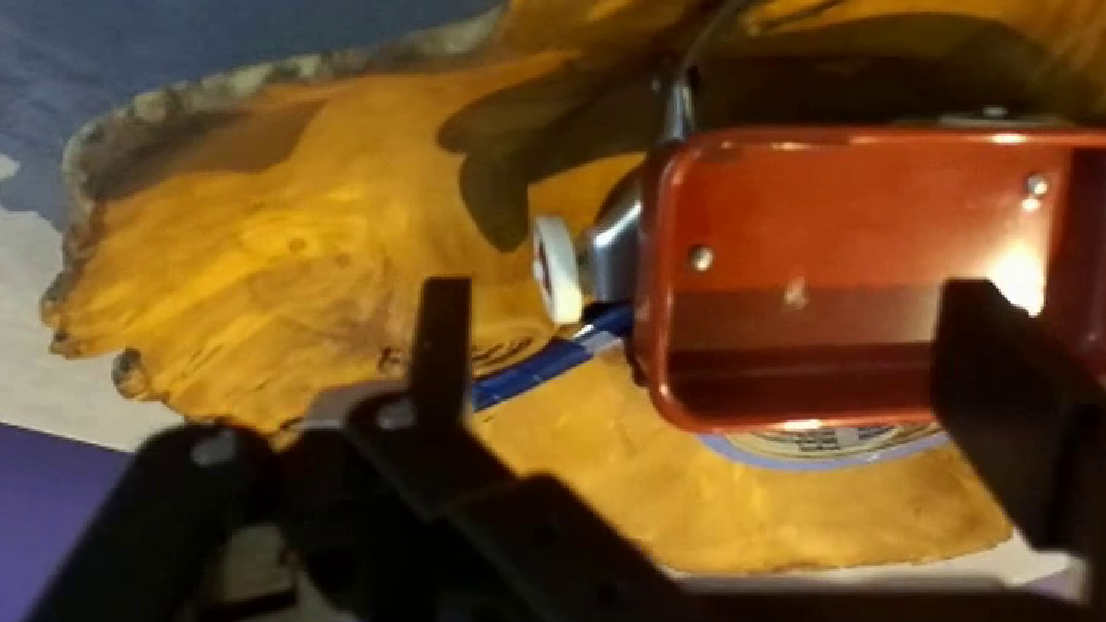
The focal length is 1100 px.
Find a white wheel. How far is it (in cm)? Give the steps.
Location: (559, 270)
Edges: (547, 216), (565, 326)
Size in pixels = √((565 − 547)² + (326 − 216)²) = 111 px
True size ≈ 2.0 cm
Depth = focal length × true size / size in pixels = 1100 × 2.0 / 111 = 19.8 cm
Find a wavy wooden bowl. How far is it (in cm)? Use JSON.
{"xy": [286, 214], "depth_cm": 19.5}
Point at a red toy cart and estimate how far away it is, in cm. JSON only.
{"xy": [858, 214], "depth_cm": 18.9}
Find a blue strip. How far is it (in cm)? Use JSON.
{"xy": [527, 381], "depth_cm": 22.8}
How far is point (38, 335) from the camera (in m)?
0.271
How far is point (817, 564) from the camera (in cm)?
34.9
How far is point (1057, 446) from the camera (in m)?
0.129
